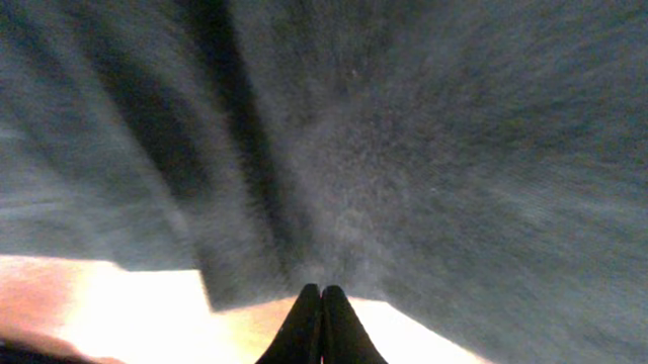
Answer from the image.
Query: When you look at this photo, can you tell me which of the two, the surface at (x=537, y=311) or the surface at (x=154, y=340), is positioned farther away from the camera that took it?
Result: The surface at (x=154, y=340) is more distant.
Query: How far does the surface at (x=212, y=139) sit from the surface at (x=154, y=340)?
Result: approx 15.6 cm
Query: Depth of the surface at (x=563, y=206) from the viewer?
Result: It's 9.6 cm away.
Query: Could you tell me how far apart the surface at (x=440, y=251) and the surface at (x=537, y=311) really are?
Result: About 4.2 cm apart.
